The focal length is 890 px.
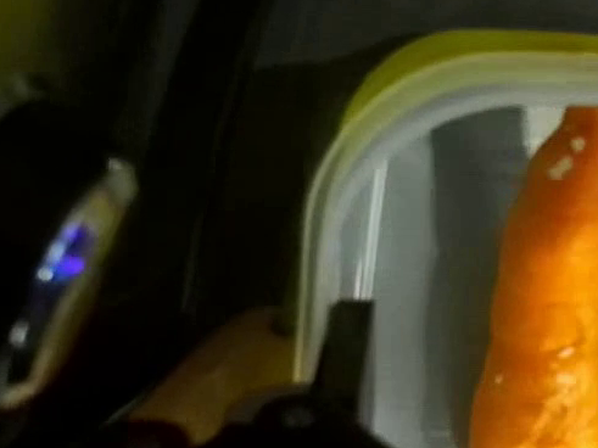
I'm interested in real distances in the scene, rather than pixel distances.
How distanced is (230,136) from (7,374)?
0.388 ft

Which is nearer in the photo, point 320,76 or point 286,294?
point 320,76

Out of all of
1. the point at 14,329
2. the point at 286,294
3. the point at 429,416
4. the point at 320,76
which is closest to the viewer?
the point at 14,329

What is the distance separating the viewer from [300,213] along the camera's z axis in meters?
0.22

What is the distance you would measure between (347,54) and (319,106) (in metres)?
0.01

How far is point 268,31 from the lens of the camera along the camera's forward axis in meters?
0.20

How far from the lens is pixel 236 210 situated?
0.22 meters

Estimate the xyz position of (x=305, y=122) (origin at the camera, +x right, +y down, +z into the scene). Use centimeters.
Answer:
(0.2, -2.4, 20.9)

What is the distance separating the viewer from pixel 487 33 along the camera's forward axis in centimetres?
19.8

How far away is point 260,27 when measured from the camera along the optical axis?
20.0 centimetres

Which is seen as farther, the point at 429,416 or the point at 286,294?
the point at 429,416

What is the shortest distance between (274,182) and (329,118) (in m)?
0.02

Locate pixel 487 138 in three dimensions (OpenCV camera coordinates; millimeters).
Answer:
(45, -21, 212)

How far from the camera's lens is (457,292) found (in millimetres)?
230

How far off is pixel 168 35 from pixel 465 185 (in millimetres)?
77

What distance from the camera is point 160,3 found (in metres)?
0.20

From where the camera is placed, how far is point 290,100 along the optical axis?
0.21 meters

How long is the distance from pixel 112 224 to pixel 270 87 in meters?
0.10

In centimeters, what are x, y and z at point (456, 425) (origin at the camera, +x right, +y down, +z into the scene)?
(4.4, 5.7, 24.8)

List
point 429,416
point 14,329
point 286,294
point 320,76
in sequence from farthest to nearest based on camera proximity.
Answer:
point 429,416
point 286,294
point 320,76
point 14,329

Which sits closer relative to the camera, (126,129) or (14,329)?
(14,329)

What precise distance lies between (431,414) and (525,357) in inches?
2.18

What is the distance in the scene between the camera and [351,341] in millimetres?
139
